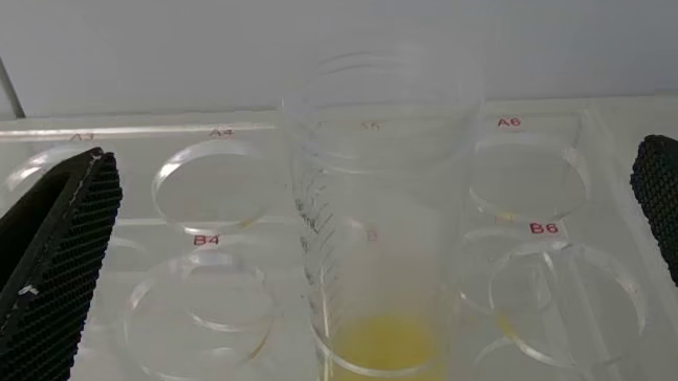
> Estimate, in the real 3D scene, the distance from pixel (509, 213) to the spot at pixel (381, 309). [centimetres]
11.0 cm
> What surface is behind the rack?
A plain, pale grey surface
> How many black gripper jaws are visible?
Two
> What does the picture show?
A clear container with some yellow liquid in it stands between two black gripper jaws, over a clear tray of round openings with red labels.
